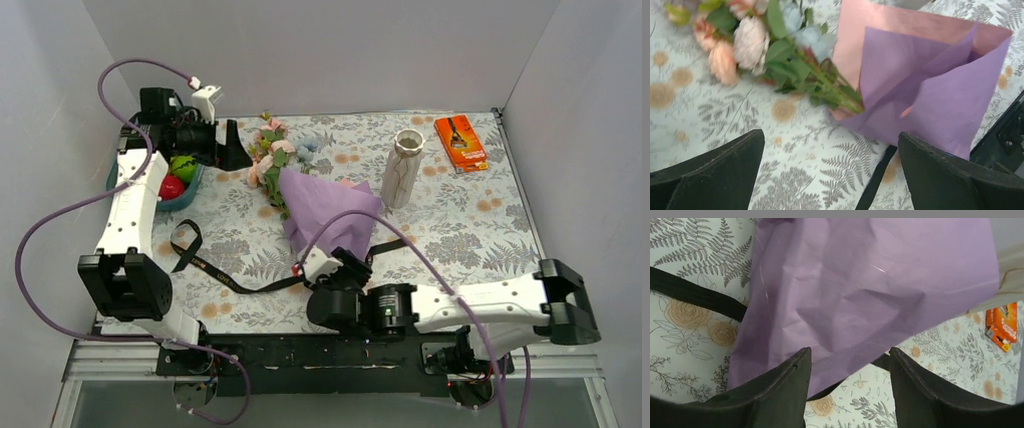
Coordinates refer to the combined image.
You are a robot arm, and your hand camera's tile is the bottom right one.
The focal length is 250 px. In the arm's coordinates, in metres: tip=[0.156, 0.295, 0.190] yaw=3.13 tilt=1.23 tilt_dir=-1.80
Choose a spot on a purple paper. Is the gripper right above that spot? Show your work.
Purple paper: pixel (871, 262)
Spot straight below the gripper: (773, 373)
Gap right in the picture ≈ 0.016 m
Gap up in the picture ≈ 0.066 m
Picture right, in the arm's axes = (cos(yaw), sin(yaw)) = (cos(3.13), sin(3.13)) = (-1.000, 0.012)
Picture up, in the arm's axes = (-sin(yaw), cos(yaw)) = (-0.012, -1.000)
Move = gap right × picture right + gap up × picture up = 0.016 × (-1.000, 0.012) + 0.066 × (-0.012, -1.000) = (-0.017, -0.066) m
New position = tip + move = (0.156, 0.295) + (-0.017, -0.066) = (0.139, 0.229) m
Distance to move = √((-0.017)² + (-0.066)²) = 0.068 m
Lined up (within 0.02 m)? 0.068 ≥ 0.02, so no
